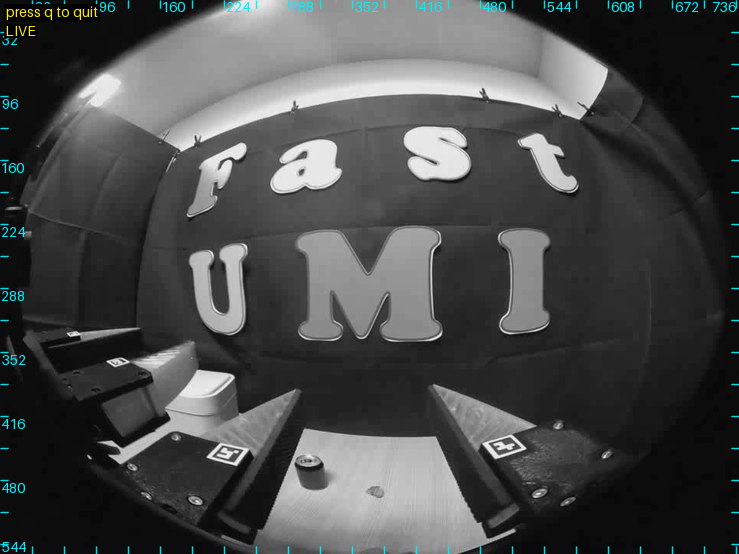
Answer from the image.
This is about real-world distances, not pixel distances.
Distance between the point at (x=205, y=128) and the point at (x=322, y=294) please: 113.8 cm
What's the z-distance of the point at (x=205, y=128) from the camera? 78.1 cm
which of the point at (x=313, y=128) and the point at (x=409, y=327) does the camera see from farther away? the point at (x=313, y=128)
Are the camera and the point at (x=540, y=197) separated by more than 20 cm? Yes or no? yes
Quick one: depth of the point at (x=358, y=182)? 65.4 cm
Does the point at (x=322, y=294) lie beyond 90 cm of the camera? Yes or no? no
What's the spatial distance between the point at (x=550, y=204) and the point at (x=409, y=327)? 61.0 cm
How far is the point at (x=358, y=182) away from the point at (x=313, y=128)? 33.5 cm
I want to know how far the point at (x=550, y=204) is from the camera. 57.5 cm
